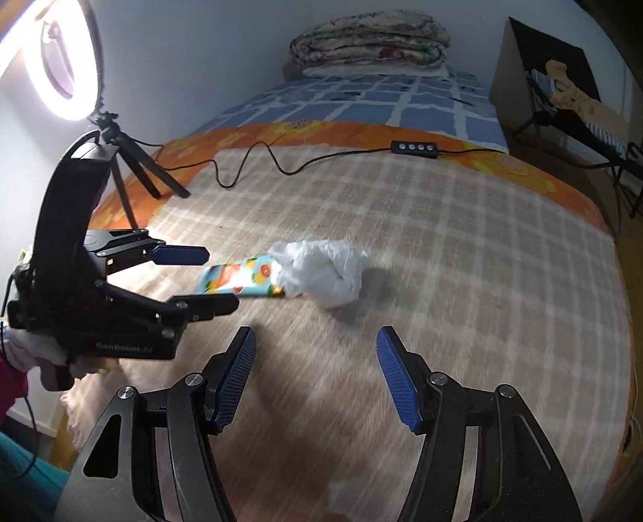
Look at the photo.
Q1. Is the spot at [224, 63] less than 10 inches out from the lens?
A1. No

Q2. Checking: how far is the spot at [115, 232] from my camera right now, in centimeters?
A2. Approximately 17 centimeters

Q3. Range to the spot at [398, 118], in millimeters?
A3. Approximately 438 millimeters

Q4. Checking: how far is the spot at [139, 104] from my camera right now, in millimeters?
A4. Approximately 528 millimeters

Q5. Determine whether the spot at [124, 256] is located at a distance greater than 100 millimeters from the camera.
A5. Yes

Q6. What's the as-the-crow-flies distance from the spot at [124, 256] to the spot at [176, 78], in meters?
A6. Approximately 0.88 meters

